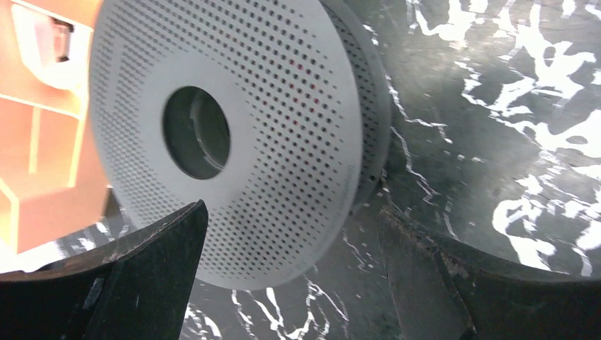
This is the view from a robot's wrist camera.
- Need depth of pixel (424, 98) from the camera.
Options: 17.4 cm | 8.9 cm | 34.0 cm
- 17.4 cm
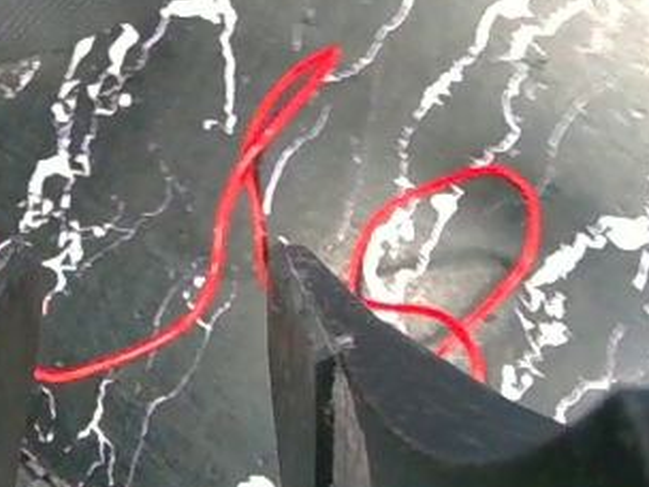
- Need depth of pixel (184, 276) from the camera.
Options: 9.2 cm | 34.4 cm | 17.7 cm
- 34.4 cm
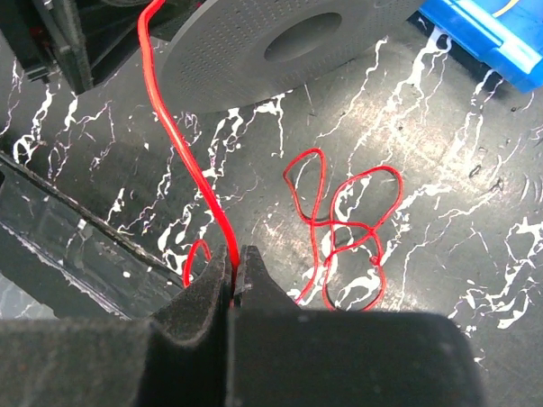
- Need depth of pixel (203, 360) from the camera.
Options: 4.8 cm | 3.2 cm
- 4.8 cm
